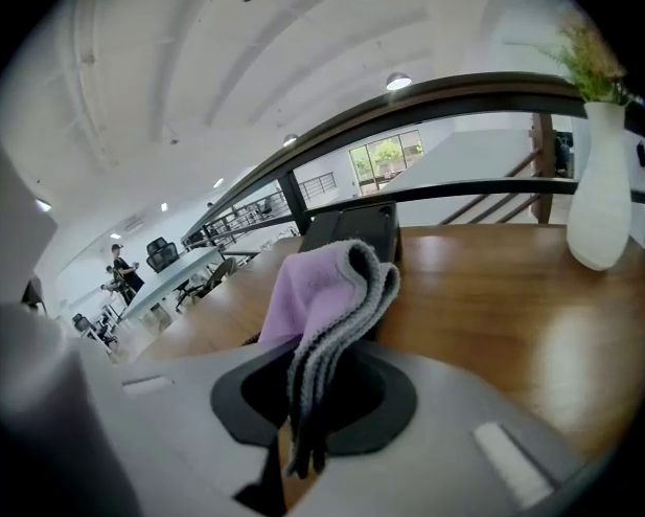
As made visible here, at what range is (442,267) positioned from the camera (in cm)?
23.3

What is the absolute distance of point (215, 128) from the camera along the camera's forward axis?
11.592 ft

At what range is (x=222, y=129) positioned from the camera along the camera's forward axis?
3.691 metres

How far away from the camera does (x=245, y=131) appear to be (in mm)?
4210

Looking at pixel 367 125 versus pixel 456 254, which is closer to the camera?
pixel 456 254

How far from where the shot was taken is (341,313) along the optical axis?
78 mm

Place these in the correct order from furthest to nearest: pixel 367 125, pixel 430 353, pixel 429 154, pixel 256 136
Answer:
pixel 256 136 → pixel 429 154 → pixel 367 125 → pixel 430 353

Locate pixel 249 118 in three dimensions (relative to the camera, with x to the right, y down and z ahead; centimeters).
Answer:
(-236.2, -456.9, 389.7)

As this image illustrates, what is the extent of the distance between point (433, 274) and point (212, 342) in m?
0.418

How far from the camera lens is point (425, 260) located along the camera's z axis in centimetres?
26.4

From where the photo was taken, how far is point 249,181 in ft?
2.271

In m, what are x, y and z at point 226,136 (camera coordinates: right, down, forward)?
(-3.145, -4.030, 3.972)

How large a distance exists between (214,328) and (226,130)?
623.9 cm

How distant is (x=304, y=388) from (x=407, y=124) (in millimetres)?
520

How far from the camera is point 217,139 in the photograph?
12.695 feet

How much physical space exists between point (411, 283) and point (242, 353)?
0.252 meters

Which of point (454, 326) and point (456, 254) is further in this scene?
point (456, 254)

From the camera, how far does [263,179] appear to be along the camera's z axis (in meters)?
0.639

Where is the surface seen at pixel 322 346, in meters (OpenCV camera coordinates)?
(0.000, 0.045, 0.075)

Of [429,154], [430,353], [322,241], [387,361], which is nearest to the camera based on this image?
[387,361]

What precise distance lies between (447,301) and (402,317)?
6.7 cm

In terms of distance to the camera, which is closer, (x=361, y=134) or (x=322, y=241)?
(x=322, y=241)

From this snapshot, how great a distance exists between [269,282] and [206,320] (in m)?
0.185
